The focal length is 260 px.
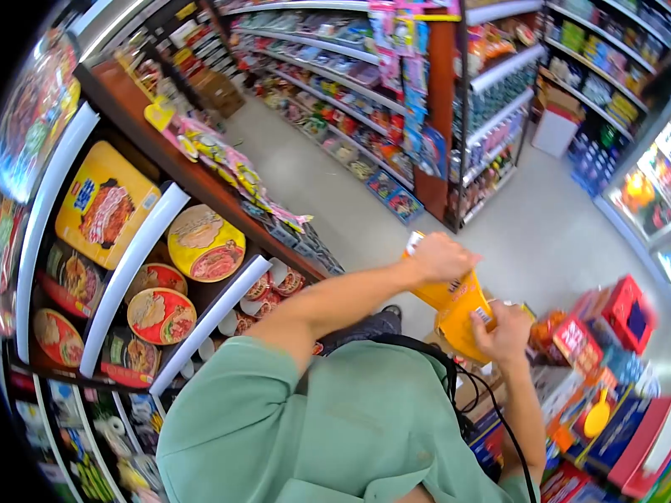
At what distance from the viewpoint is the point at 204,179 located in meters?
0.402

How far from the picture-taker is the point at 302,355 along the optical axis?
0.967 feet

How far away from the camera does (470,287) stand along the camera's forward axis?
1.314ft

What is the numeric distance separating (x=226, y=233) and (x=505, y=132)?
1.296 metres

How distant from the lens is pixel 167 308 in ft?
1.597

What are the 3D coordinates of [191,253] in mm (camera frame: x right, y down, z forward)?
(-323, 4, 516)

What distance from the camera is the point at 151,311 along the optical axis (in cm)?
45.8

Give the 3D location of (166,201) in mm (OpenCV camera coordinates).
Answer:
(-283, -80, 360)

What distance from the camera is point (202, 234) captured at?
505mm

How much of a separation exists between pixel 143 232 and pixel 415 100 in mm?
838

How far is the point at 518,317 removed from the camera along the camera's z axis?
0.322 metres

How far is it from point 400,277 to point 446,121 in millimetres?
662

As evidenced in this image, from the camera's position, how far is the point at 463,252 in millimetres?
412

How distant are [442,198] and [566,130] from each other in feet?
3.700

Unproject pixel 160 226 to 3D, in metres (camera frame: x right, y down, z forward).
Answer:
(-0.303, -0.041, 0.371)

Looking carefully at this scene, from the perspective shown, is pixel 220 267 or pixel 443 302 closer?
pixel 443 302

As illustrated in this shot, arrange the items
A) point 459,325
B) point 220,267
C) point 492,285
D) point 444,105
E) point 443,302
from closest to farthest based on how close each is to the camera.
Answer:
point 459,325 → point 443,302 → point 220,267 → point 444,105 → point 492,285

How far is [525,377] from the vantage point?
0.954ft

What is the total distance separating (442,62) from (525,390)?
815 millimetres

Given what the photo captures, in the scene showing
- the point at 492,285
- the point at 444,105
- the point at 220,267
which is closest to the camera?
the point at 220,267

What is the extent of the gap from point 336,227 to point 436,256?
47.59 inches

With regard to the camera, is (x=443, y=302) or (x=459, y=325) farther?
(x=443, y=302)
